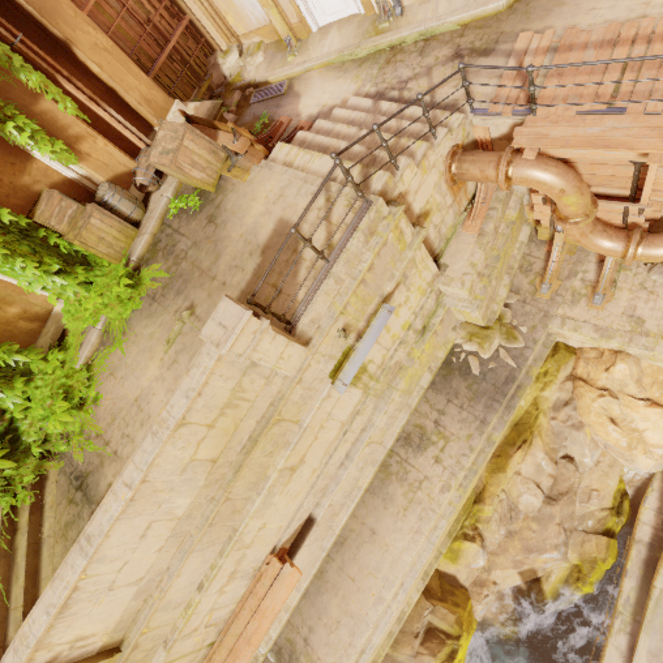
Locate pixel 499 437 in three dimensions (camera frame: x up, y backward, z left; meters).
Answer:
(-2.42, -9.37, -3.83)

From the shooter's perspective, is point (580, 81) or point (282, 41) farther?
point (282, 41)

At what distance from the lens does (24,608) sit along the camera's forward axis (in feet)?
22.3

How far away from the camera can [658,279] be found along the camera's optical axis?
26.3 ft

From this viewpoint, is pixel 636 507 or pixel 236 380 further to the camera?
pixel 636 507

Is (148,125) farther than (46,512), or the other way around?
(148,125)

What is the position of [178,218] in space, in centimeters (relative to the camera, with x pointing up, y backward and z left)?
(227, -853, 307)

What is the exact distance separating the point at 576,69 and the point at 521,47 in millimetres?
1196

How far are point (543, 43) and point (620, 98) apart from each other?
1.90 metres

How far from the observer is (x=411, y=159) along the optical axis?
6.60 meters

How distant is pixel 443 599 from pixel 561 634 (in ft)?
9.76

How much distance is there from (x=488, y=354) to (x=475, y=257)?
7.27ft

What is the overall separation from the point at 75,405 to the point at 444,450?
7.35 m

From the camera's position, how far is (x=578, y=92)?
647cm

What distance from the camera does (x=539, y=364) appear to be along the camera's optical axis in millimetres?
8988

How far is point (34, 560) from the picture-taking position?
7.21 meters

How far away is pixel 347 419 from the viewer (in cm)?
826

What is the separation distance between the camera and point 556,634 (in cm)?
987

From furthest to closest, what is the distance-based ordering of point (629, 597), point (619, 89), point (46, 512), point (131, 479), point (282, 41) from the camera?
point (282, 41) → point (629, 597) → point (46, 512) → point (619, 89) → point (131, 479)

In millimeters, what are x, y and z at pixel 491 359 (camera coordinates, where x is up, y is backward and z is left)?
(-621, -9105, -3553)

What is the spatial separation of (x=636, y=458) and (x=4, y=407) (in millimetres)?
12697

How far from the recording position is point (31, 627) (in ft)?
16.9

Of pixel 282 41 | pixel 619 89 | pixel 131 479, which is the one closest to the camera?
pixel 131 479
